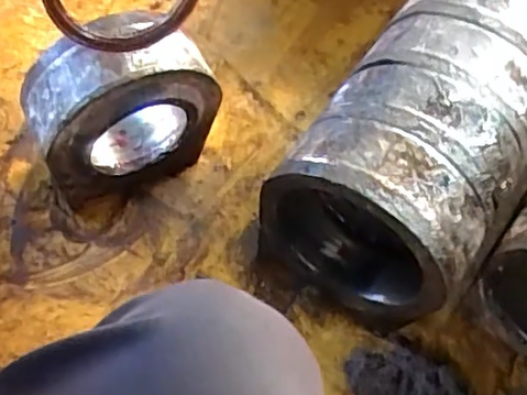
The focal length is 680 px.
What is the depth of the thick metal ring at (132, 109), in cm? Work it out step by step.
Endpoints: (36, 148), (205, 59)
Physical size ≈ 23.4 cm
Size in the image = sqrt((205 - 36)^2 + (148 - 59)^2) = 191 px
Distance = focal length * physical size / size in the image = 680 * 23.4 / 191 = 83.3 cm
